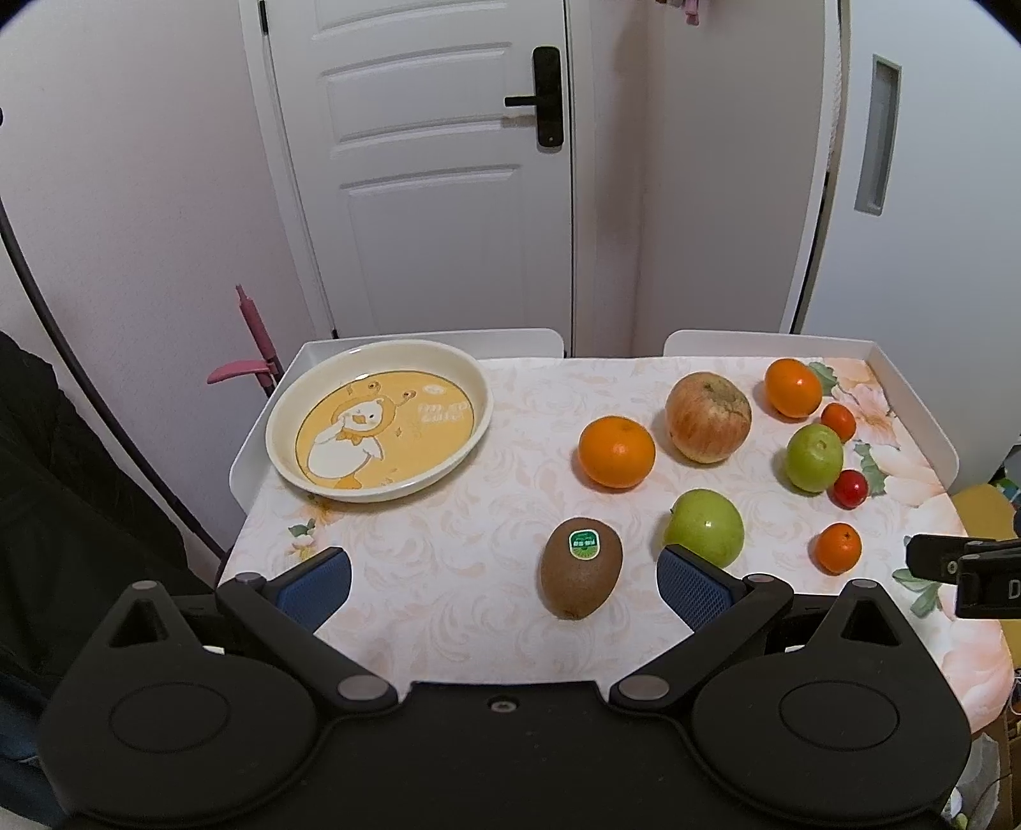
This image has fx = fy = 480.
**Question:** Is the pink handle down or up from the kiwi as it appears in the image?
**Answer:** up

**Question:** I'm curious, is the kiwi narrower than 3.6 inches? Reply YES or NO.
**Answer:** YES

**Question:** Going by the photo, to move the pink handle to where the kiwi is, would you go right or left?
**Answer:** right

